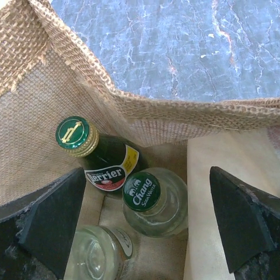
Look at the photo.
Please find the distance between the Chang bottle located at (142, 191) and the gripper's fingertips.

0.015 m

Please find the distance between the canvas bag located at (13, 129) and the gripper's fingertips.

0.087 m

